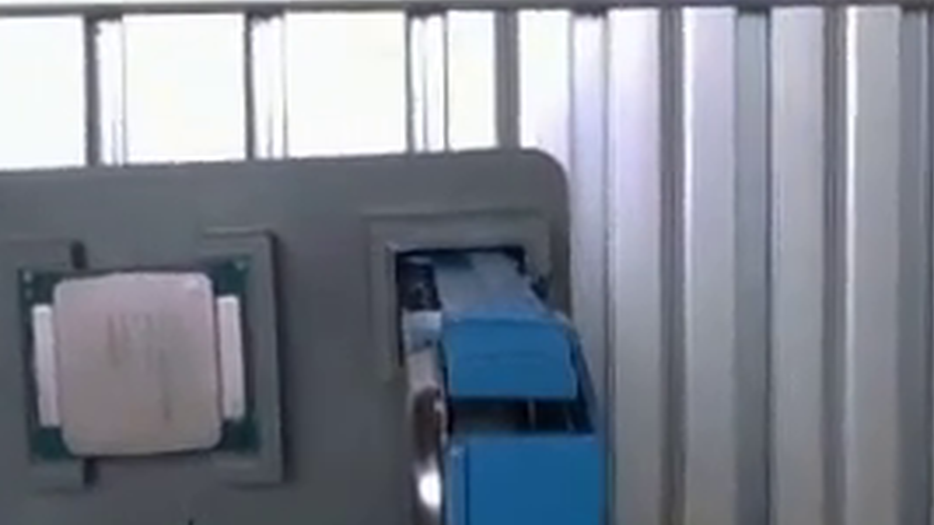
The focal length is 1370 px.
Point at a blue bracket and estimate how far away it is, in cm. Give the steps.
Pixel: (529, 470)
Endpoints: (450, 454), (598, 427)
Size in the image = sqrt((598 - 450)^2 + (454 - 427)^2) = 150 px
Physical size ≈ 2.0 cm
Depth = focal length * physical size / size in the image = 1370 * 2.0 / 150 = 18.3 cm
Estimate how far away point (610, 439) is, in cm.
34.0
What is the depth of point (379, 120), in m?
0.336
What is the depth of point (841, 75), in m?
0.336
